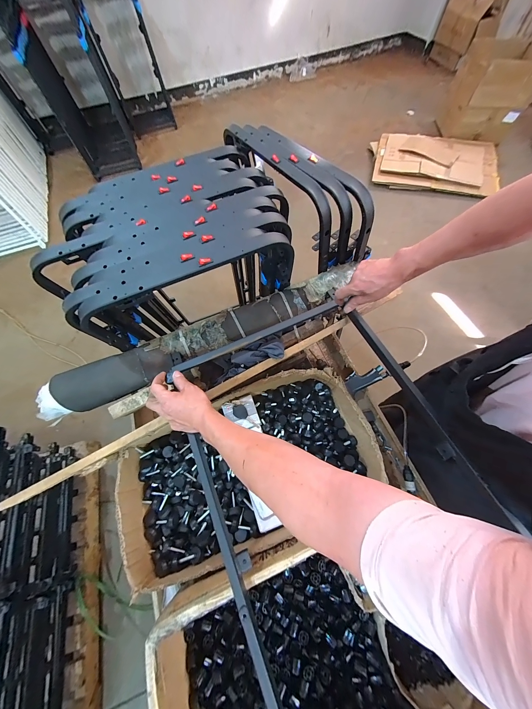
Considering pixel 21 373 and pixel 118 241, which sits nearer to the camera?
pixel 118 241

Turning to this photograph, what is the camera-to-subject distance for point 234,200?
54.0 cm

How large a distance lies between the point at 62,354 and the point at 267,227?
71.15 inches

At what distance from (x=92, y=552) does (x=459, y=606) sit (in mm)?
1513

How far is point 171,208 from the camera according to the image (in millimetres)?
543

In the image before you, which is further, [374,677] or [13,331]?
[13,331]

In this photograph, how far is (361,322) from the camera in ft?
1.90

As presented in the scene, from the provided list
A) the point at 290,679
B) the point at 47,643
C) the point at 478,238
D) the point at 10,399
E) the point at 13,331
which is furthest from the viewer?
the point at 13,331

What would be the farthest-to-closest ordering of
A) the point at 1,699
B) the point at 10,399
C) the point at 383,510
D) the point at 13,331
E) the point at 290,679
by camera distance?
the point at 13,331
the point at 10,399
the point at 1,699
the point at 290,679
the point at 383,510

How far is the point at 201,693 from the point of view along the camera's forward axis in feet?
1.40

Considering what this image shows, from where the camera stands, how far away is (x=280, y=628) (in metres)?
0.48

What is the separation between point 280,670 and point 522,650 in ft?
1.83

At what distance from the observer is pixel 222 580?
0.44 meters

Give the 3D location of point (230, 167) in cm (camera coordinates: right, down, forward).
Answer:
(-9.5, -50.3, 62.2)

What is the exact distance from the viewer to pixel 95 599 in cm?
100.0

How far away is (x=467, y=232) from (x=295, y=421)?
532 mm

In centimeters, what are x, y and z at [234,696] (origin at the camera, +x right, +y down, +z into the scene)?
(-5.9, 63.5, 42.8)

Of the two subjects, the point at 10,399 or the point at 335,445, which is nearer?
the point at 335,445

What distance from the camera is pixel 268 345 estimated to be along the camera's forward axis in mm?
580

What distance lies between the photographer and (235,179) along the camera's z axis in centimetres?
57.5

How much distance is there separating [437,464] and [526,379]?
35.2 cm

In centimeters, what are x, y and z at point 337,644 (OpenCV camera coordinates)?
(14.2, 57.9, 46.0)

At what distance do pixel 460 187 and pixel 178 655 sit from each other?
123.67 inches
